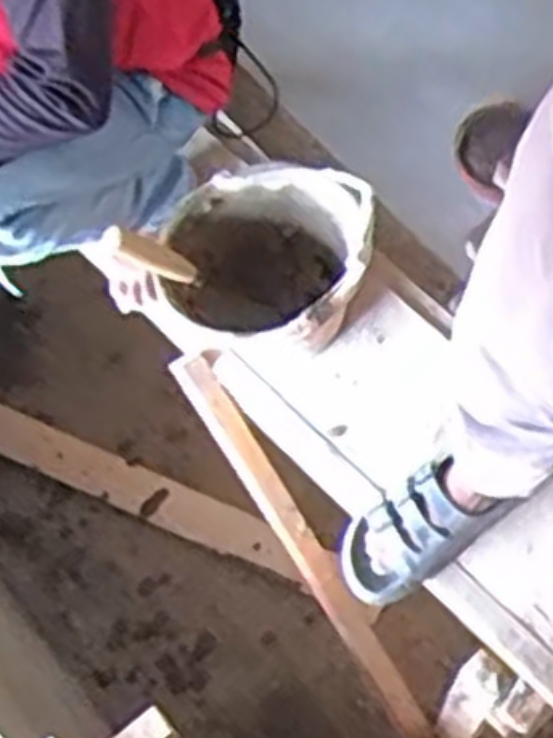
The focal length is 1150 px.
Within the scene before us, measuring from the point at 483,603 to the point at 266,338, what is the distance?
1.328 feet

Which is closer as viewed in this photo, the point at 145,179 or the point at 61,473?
the point at 145,179

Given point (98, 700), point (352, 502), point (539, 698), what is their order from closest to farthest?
point (539, 698) → point (352, 502) → point (98, 700)

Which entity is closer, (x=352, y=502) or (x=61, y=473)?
(x=352, y=502)

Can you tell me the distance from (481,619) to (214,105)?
0.726 meters

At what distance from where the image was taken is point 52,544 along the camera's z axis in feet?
7.146

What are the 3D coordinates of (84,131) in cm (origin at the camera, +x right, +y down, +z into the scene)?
(-20.2, -25.1, 122.8)

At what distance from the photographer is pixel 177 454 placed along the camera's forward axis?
2355 millimetres

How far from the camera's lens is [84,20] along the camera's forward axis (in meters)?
1.153

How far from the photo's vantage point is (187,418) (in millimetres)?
2369

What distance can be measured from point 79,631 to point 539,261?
5.500 ft

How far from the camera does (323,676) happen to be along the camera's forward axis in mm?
2275

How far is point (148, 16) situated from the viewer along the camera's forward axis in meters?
1.256

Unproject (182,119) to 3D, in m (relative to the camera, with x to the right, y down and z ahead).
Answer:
(-0.116, -0.308, 1.428)

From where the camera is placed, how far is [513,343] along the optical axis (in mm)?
736

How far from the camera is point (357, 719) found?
2251mm

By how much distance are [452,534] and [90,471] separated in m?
1.098

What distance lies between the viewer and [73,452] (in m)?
2.282

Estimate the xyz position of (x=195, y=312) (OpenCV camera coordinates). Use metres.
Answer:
(-0.095, -0.067, 1.371)

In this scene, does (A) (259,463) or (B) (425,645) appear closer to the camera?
(A) (259,463)

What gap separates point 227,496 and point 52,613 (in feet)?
1.369

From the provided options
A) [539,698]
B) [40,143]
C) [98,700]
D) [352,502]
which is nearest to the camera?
[40,143]

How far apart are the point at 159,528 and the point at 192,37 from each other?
46.08 inches
